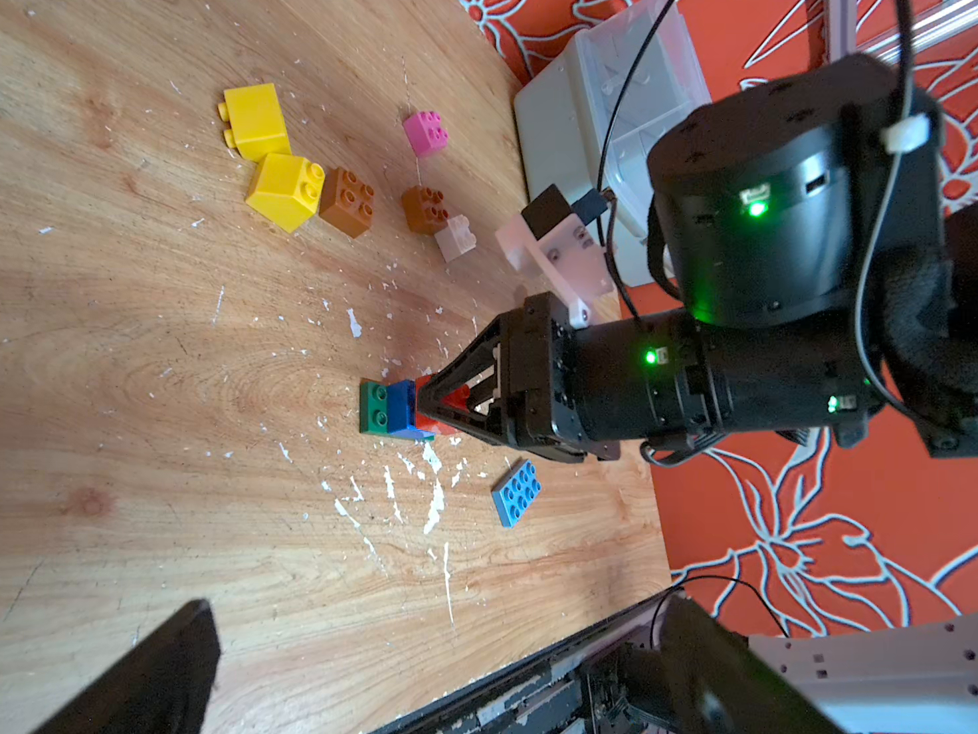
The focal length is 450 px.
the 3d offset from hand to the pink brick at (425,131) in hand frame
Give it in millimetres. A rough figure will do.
7 left / 83 up / 392 forward

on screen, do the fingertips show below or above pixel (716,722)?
above

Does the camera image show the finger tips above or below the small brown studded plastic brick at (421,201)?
below

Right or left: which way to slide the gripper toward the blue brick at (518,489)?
right

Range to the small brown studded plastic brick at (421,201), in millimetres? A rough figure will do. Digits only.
378

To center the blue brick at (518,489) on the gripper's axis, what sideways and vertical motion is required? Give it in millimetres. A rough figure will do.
77 right / 186 down

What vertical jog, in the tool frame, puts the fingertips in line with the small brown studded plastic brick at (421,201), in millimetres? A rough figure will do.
35 up

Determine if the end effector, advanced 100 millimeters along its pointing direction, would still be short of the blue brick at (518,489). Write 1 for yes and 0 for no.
1

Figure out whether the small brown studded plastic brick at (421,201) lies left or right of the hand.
left

